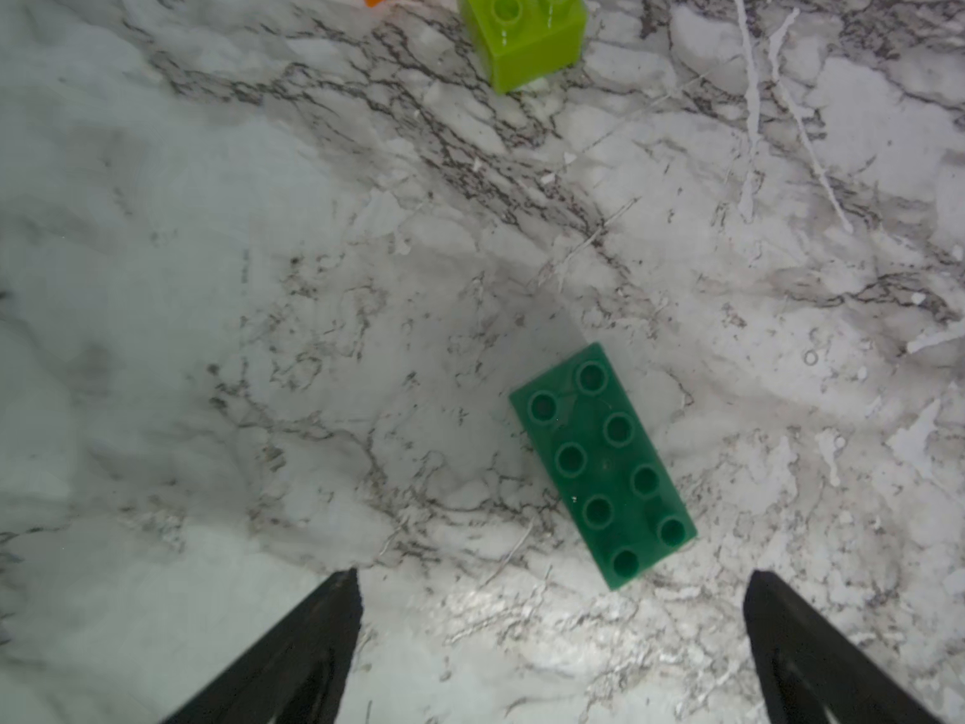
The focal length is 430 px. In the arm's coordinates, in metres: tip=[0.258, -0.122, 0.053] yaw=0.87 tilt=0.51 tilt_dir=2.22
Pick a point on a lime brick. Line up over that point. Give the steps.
Lime brick: pixel (523, 23)
Going straight down, the gripper lands at: (529, 517)
Offset right in the image ≈ -0.002 m
Offset up in the image ≈ 0.141 m
Image right, in the arm's axes = (cos(yaw), sin(yaw)) = (cos(0.87), sin(0.87)) = (0.645, 0.764)
Image up, in the arm's axes = (-sin(yaw), cos(yaw)) = (-0.764, 0.645)
Move = offset right × image right + offset up × image up = -0.002 × (0.645, 0.764) + 0.141 × (-0.764, 0.645) = (-0.109, 0.089) m
Target = tip + move = (0.258, -0.122) + (-0.109, 0.089) = (0.149, -0.033) m
Length of the move = √((-0.109)² + 0.089²) = 0.141 m
Lined up before the move (within 0.02 m)? 0.141 ≥ 0.02, so no
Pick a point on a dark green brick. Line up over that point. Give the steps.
Dark green brick: pixel (603, 468)
Going straight down, the gripper lands at: (529, 517)
Offset right in the image ≈ 0.021 m
Offset up in the image ≈ 0.019 m
Image right, in the arm's axes = (cos(yaw), sin(yaw)) = (cos(0.87), sin(0.87)) = (0.645, 0.764)
Image up, in the arm's axes = (-sin(yaw), cos(yaw)) = (-0.764, 0.645)
Move = offset right × image right + offset up × image up = 0.021 × (0.645, 0.764) + 0.019 × (-0.764, 0.645) = (-0.001, 0.028) m
Target = tip + move = (0.258, -0.122) + (-0.001, 0.028) = (0.257, -0.094) m
Length of the move = √((-0.001)² + 0.028²) = 0.028 m
Lined up before the move (within 0.02 m)? 0.028 ≥ 0.02, so no
